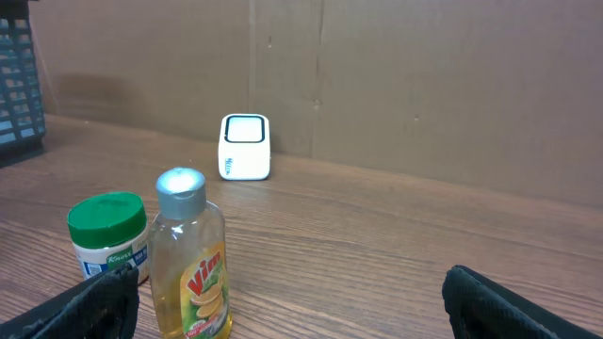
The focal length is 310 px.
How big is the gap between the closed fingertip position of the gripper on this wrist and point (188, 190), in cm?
14.0

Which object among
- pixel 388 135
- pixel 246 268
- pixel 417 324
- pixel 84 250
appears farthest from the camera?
pixel 388 135

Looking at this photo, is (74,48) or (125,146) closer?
(125,146)

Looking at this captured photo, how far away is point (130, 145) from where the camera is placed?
2.186 feet

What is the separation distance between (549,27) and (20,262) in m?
0.774

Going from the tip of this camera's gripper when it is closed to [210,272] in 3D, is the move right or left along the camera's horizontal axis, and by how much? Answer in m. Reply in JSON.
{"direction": "left", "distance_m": 0.065}

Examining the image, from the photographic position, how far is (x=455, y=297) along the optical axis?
0.290 ft

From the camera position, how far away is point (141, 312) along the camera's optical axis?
0.294 meters

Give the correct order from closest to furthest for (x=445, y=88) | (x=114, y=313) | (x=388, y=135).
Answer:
(x=114, y=313)
(x=445, y=88)
(x=388, y=135)

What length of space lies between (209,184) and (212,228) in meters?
0.320

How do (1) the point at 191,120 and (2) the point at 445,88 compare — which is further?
(1) the point at 191,120

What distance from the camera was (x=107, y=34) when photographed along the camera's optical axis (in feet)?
2.307

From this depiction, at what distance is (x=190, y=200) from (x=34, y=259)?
0.278 m

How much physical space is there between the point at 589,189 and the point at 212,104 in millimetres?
741

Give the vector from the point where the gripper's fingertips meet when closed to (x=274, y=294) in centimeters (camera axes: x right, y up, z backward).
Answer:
(-2.5, -9.9, -22.8)

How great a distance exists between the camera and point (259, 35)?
0.595 metres

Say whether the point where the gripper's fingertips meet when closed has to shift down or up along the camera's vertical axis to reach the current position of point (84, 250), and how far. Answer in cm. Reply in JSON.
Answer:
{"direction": "down", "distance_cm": 3.7}

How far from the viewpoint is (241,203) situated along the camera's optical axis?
0.479 m

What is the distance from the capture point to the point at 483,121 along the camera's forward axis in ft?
1.751

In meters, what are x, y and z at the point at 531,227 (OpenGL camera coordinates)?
(0.359, -0.091, -0.466)

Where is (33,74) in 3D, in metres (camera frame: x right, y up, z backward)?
(-0.480, 0.169, -0.548)

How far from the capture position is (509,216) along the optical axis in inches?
19.31

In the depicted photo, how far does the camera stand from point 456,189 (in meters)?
0.566

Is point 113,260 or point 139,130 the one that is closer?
point 113,260

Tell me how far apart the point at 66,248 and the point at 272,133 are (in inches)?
16.32

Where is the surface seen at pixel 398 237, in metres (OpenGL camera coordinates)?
(0.138, -0.097, -0.424)

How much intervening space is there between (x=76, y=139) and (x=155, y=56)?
26.0 centimetres
